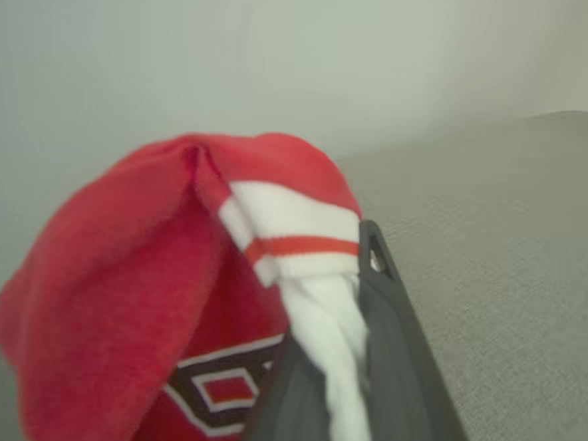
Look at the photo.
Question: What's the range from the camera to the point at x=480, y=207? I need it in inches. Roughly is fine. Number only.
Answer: 16

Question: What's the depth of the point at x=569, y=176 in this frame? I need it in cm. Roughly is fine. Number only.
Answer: 42

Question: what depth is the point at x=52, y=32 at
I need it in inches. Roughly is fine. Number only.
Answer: 19

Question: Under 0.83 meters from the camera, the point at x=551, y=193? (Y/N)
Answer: Y.

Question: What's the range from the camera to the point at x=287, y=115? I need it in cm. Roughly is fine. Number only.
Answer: 66

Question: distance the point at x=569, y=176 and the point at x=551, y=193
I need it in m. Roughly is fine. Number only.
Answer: 0.04

